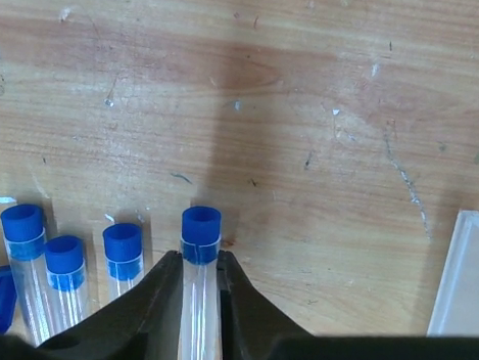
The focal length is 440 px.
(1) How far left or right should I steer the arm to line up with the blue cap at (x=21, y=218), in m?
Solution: left 0.059 m
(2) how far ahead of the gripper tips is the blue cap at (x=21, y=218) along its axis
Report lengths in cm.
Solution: approximately 0.9 cm
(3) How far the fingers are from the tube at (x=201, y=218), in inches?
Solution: approximately 0.7 in
